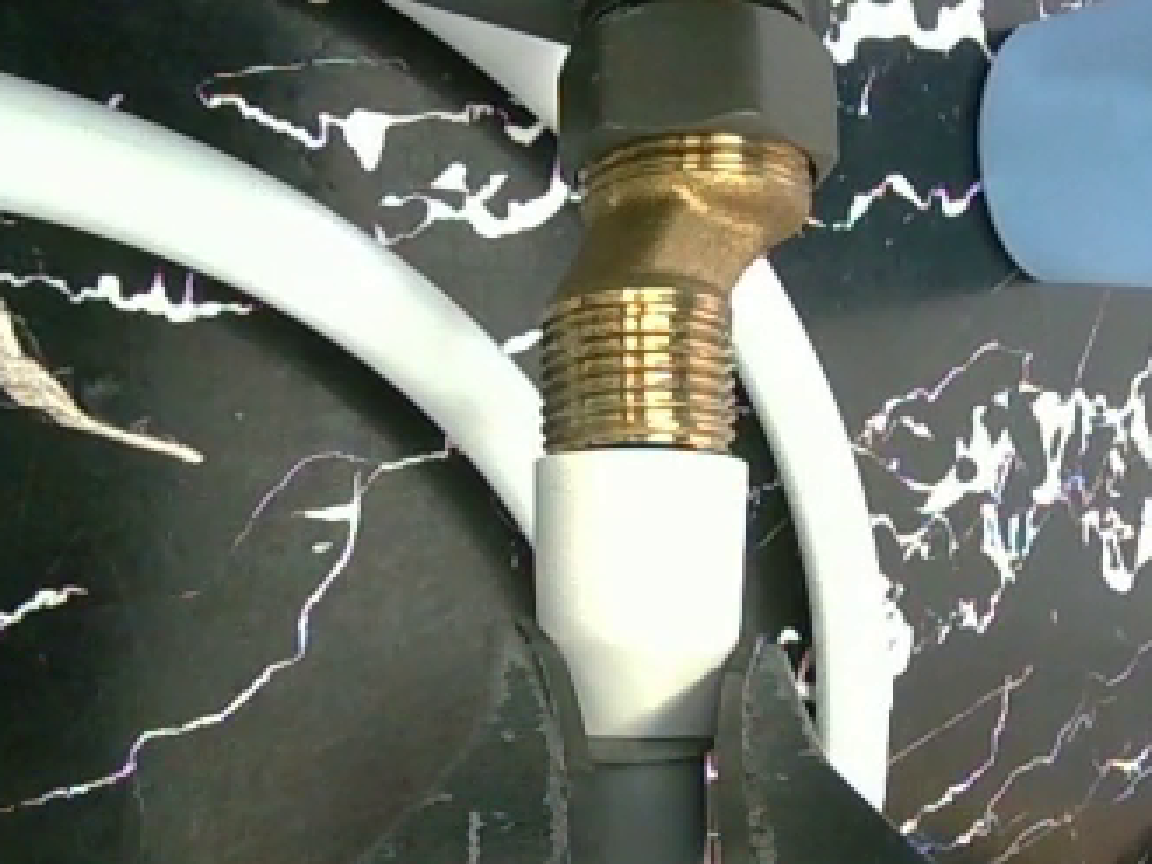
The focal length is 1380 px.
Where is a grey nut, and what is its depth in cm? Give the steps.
Position in the image: (705, 61)
Edge pixels: (561, 81), (834, 84)
Size in the image = √((834 - 561)² + (84 - 81)²) = 273 px
Physical size ≈ 2.8 cm
Depth = focal length × physical size / size in the image = 1380 × 2.8 / 273 = 14.2 cm
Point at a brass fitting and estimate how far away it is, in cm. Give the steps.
Position in the image: (681, 208)
Edge pixels: (630, 442), (711, 134)
Size in the image = √((711 - 630)² + (442 - 134)²) = 318 px
Physical size ≈ 3.2 cm
Depth = focal length × physical size / size in the image = 1380 × 3.2 / 318 = 13.9 cm
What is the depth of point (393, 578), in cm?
19.5
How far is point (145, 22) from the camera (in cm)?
16.4
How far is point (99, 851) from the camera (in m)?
0.16
